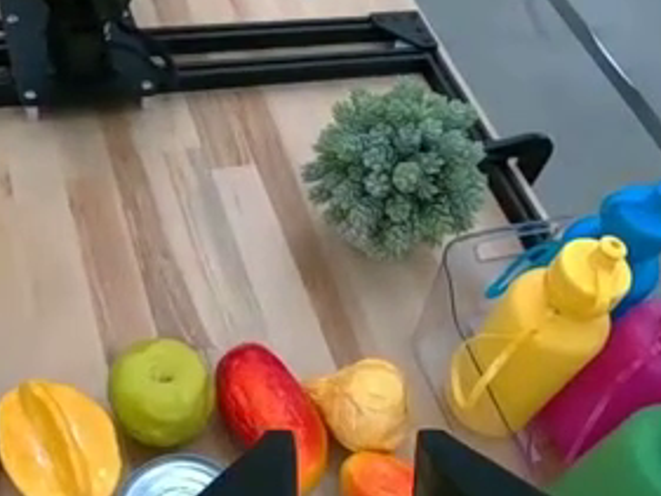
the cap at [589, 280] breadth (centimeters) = 4.9
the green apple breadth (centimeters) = 6.9
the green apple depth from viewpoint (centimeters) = 51.5
